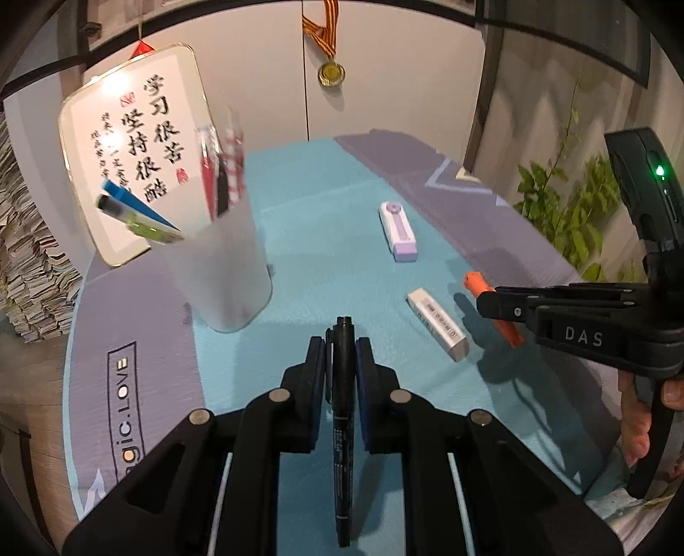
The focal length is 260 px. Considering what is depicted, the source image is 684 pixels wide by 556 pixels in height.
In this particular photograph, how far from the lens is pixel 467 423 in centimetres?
6.4

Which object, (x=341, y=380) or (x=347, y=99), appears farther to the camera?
(x=347, y=99)

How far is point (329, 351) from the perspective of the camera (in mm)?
119

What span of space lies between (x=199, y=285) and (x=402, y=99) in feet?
2.249

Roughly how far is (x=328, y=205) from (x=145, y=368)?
0.251 m

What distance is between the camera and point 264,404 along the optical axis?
0.072 metres

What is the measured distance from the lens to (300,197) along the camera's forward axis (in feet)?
0.987

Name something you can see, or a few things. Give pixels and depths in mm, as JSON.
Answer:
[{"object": "teal-and-purple mat", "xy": [308, 240], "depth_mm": 254}]

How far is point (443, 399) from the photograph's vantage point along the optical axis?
15.4 centimetres

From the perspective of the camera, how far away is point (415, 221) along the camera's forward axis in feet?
0.903

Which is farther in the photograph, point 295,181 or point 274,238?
point 295,181

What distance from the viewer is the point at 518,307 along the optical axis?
0.133m

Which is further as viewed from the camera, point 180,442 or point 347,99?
point 347,99

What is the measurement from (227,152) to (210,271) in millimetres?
69

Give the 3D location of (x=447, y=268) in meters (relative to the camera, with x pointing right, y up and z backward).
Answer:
(0.097, 0.010, -0.231)

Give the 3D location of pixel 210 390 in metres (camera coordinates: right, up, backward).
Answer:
(-0.094, -0.079, -0.157)

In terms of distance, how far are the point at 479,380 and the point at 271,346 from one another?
0.504ft

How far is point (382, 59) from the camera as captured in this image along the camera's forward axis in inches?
18.33
